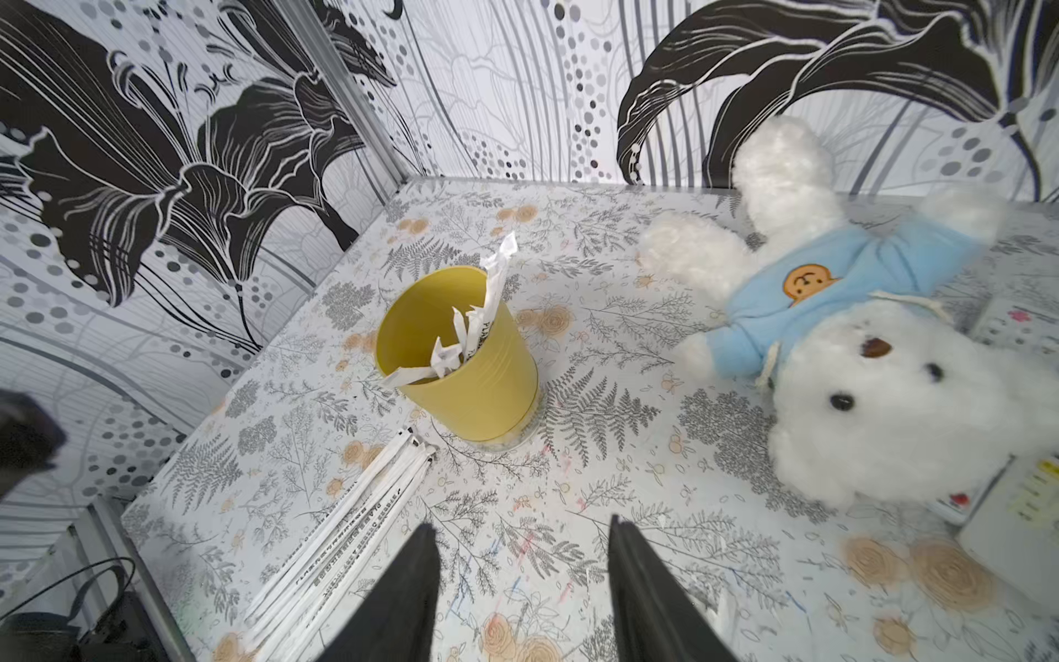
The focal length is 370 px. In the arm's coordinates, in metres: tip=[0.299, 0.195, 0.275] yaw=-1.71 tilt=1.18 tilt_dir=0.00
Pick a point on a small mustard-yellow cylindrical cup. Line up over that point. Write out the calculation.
Small mustard-yellow cylindrical cup: pixel (486, 386)
Where the gripper would land: (629, 622)
Error right in the image ≈ -0.077 m
Error up in the image ≈ 0.134 m
Image right, in the arm's axes = (cos(yaw), sin(yaw)) = (cos(-1.71), sin(-1.71)) = (-0.139, -0.990)
Image up, in the arm's axes = (-sin(yaw), cos(yaw)) = (0.990, -0.139)
Move = error right × image right + error up × image up = -0.077 × (-0.139, -0.990) + 0.134 × (0.990, -0.139) = (0.143, 0.058) m
Target = tip + move = (0.299, 0.195) + (0.143, 0.058) = (0.442, 0.253) m
Distance to move = √(0.143² + 0.058²) = 0.154 m
Lined up before the move (within 0.02 m)? 0.154 ≥ 0.02, so no
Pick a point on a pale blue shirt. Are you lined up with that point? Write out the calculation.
Pale blue shirt: pixel (848, 272)
Where the gripper would land: (629, 622)
Error right in the image ≈ 0.197 m
Error up in the image ≈ 0.183 m
Image right, in the arm's axes = (cos(yaw), sin(yaw)) = (cos(-1.71), sin(-1.71)) = (-0.139, -0.990)
Image up, in the arm's axes = (-sin(yaw), cos(yaw)) = (0.990, -0.139)
Move = error right × image right + error up × image up = 0.197 × (-0.139, -0.990) + 0.183 × (0.990, -0.139) = (0.154, -0.220) m
Target = tip + move = (0.299, 0.195) + (0.154, -0.220) = (0.453, -0.025) m
Distance to move = √(0.154² + (-0.220)²) = 0.269 m
Lined up (within 0.02 m)? 0.269 ≥ 0.02, so no
